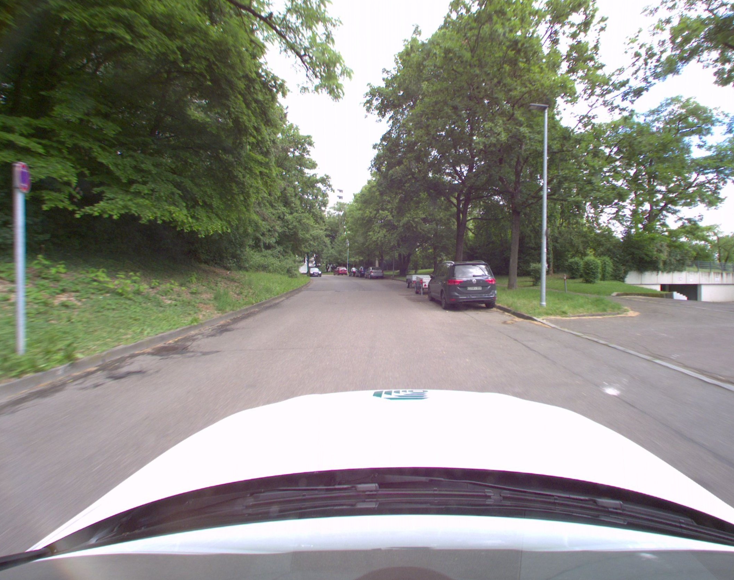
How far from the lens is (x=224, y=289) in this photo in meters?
13.8

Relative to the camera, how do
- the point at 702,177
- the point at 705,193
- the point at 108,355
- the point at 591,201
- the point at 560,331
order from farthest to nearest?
the point at 702,177
the point at 705,193
the point at 591,201
the point at 560,331
the point at 108,355

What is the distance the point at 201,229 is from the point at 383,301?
7014 mm

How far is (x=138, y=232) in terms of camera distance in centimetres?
1440

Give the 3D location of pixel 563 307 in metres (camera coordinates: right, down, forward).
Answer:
(5.58, 0.50, 9.22)

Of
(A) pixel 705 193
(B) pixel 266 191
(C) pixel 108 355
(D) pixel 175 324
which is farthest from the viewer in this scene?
(A) pixel 705 193

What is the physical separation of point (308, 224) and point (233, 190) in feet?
60.0

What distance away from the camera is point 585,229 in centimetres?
3056

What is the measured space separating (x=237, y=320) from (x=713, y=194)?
3631cm

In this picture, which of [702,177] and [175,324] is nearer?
[175,324]

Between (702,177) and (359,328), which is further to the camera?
(702,177)

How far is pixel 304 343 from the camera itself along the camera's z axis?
22.9 feet

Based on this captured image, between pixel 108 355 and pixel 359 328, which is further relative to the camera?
pixel 359 328

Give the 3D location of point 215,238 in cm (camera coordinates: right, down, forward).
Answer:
(-593, -206, 1384)

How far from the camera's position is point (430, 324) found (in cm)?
878

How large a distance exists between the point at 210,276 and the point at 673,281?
1475 inches

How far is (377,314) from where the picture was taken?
10620 millimetres

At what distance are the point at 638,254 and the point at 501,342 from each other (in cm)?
2736

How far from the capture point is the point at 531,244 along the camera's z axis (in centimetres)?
3175

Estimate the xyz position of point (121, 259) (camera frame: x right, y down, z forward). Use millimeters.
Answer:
(-8337, -1091, 12349)

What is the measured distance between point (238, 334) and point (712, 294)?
44.9 metres

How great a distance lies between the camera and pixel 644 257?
26.5 metres

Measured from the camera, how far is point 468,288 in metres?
10.7
